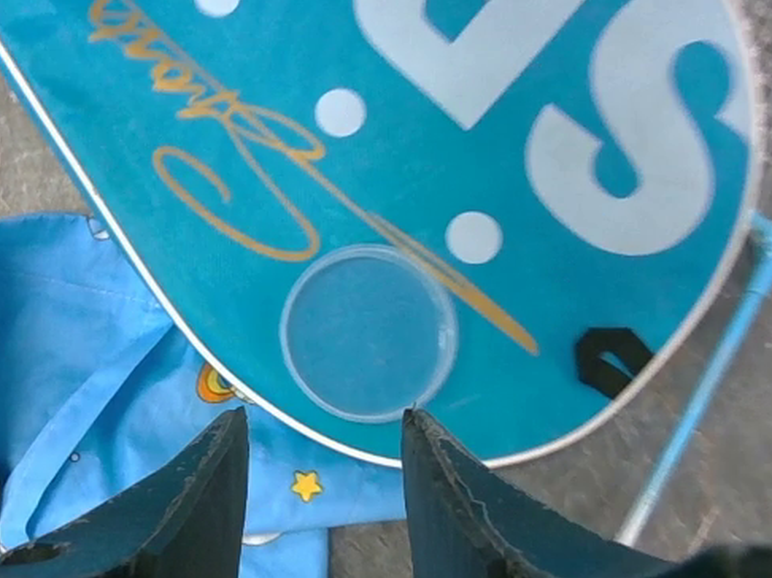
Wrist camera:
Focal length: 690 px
Q1. how much do we shift the wrist sideways to center the fingers on the blue cartoon-print cloth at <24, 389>
Reply in plain English.
A1. 11.3 centimeters to the left to line up with the blue cartoon-print cloth.

Q2. How far apart are the fingertips and the blue cover at <477, 113>? Reply in plain English.
A2. Something like 17.1 centimeters.

Q3. Advance the TCP 10 centimeters along its approach direction: would it remain short of the blue cartoon-print cloth?
A3. no

